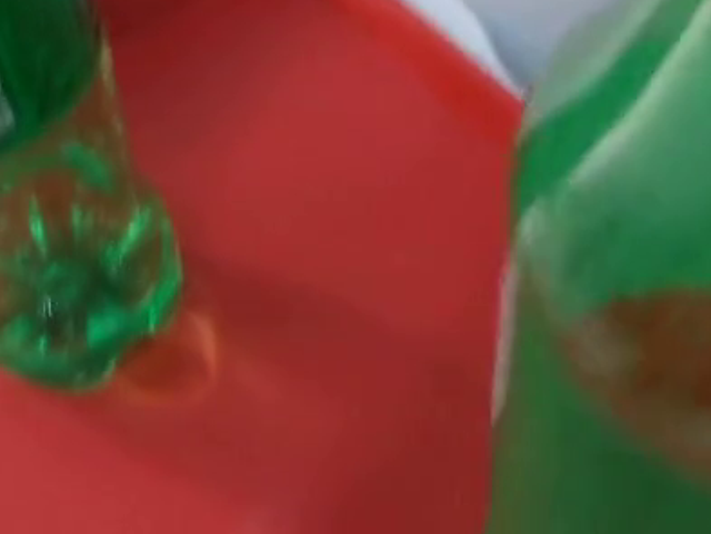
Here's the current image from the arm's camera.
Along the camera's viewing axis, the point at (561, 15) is 343 mm out.
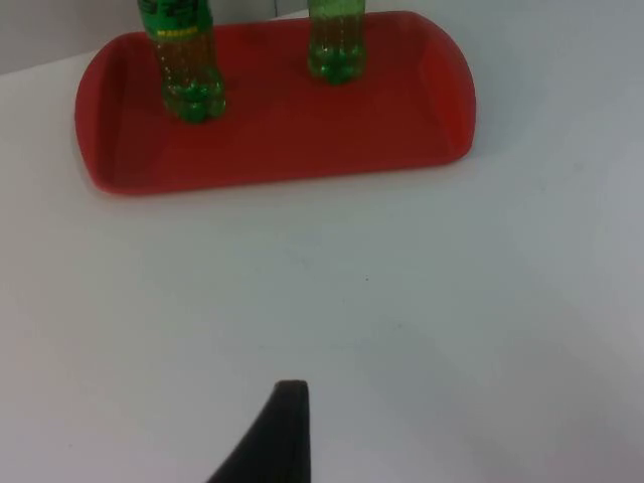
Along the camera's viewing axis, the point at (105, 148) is 562 mm out.
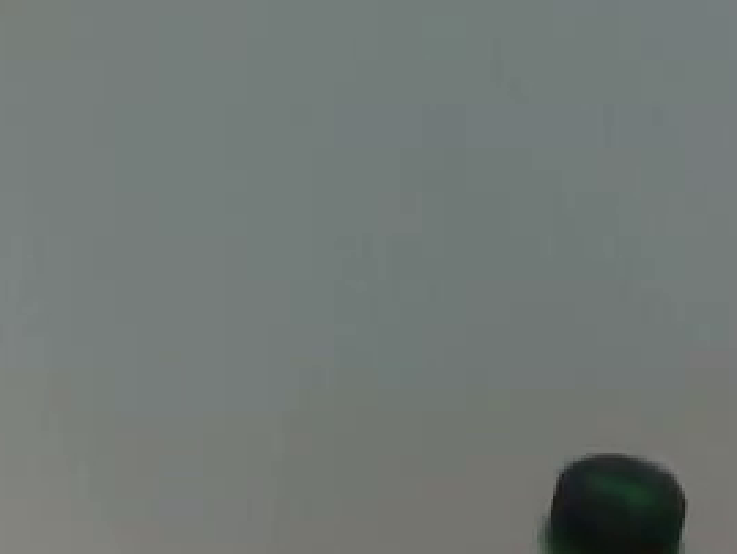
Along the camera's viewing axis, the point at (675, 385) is 538 mm out.
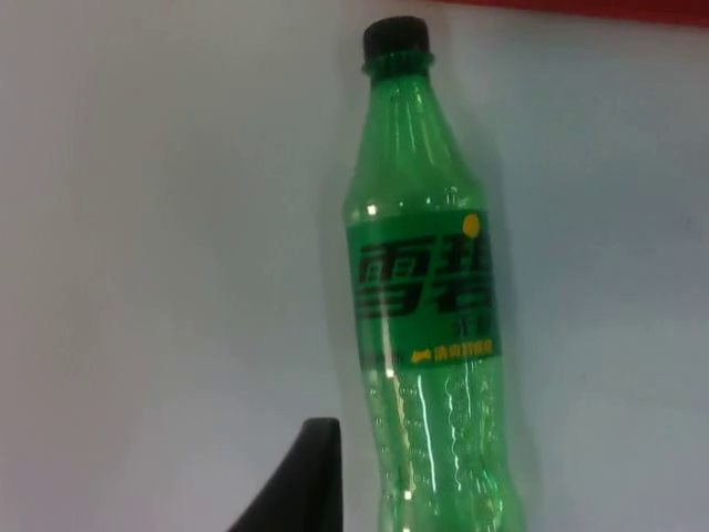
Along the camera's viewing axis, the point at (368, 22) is 329 mm out.
